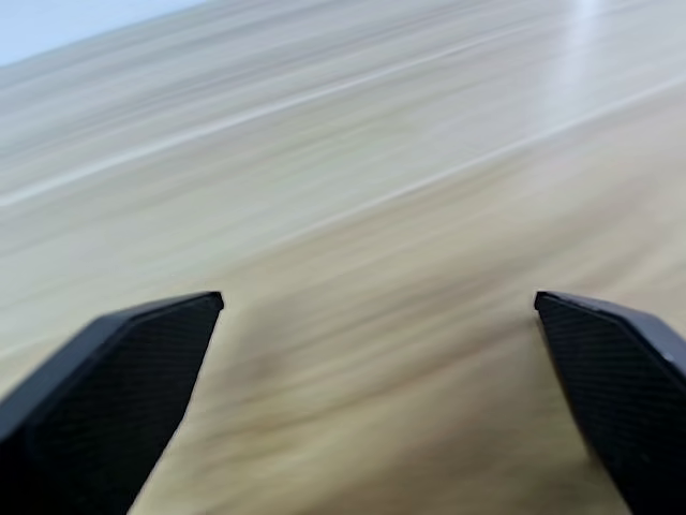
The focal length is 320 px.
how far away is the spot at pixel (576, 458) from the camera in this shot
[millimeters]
Approx. 80 millimeters
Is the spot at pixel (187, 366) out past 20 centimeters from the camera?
No
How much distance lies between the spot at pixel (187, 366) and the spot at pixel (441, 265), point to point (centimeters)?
Approx. 8.9 centimeters
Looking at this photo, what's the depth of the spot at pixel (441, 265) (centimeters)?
Approx. 12.1 centimeters
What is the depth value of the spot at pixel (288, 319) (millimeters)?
Approx. 115 millimeters
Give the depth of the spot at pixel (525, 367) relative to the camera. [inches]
Approx. 3.8 inches
